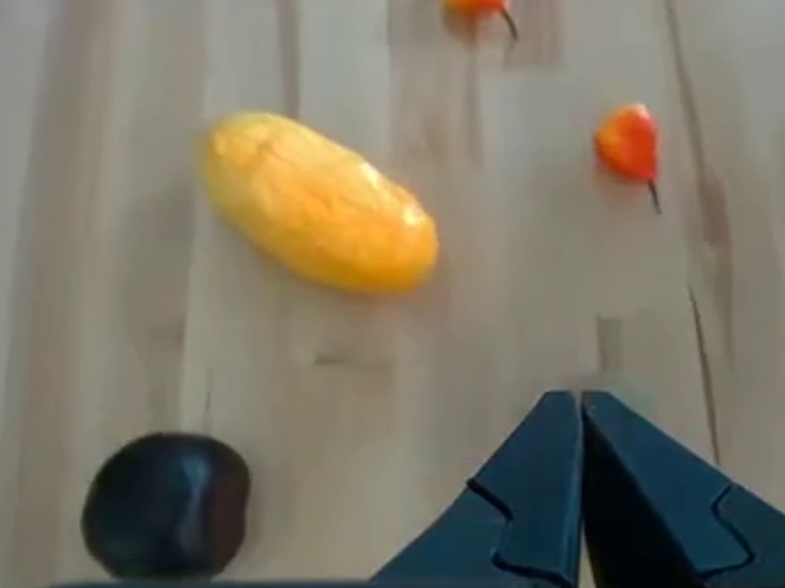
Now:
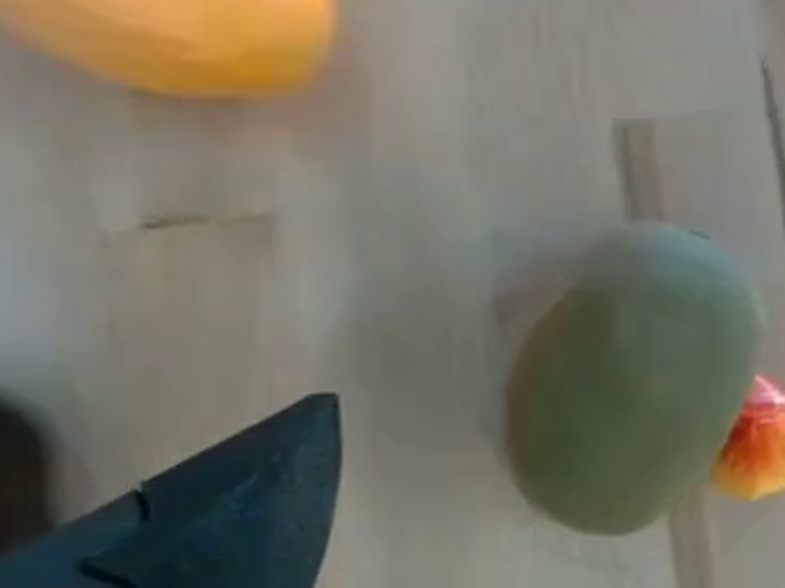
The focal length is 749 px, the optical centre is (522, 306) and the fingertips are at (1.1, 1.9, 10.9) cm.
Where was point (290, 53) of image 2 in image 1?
[411, 273]
